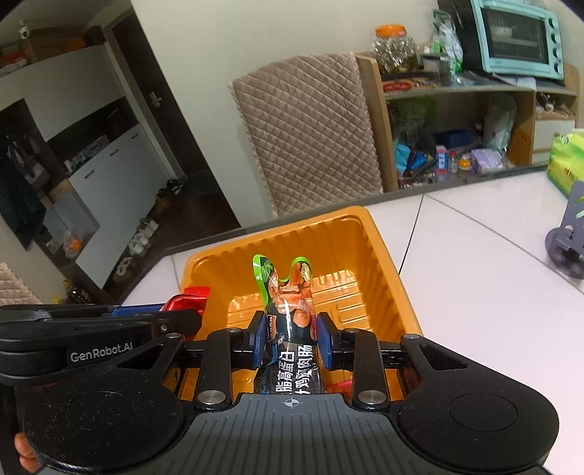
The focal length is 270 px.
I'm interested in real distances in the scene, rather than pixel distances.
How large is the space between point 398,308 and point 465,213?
0.743 feet

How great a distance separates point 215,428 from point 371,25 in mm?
1199

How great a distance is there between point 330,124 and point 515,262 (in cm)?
76.6

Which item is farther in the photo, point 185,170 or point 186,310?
point 185,170

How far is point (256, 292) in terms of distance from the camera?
0.334m

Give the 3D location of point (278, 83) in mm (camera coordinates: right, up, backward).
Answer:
(-44, 557, -778)

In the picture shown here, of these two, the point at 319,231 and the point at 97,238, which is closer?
the point at 319,231

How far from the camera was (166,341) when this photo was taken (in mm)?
84

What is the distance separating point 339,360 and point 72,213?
7.757 ft

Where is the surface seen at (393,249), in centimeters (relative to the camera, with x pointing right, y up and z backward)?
(12.5, 0.5, -32.0)

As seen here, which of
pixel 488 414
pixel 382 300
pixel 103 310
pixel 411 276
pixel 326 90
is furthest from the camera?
pixel 326 90

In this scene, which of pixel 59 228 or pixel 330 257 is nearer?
pixel 330 257

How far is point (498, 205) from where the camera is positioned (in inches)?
12.01

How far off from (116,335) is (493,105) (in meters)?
1.271

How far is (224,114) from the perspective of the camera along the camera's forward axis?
1056 mm

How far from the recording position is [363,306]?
0.900ft

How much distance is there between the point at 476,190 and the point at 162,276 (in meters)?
0.531

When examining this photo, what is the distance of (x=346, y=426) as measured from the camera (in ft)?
0.157

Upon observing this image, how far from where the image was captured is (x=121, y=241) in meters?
2.022

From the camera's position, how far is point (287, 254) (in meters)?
0.309

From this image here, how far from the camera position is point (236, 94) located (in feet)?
2.625

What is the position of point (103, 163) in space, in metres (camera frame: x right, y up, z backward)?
(-1.630, 0.775, -1.856)

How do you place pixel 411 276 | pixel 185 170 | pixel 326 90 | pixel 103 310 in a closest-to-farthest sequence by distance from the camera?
pixel 103 310, pixel 411 276, pixel 326 90, pixel 185 170
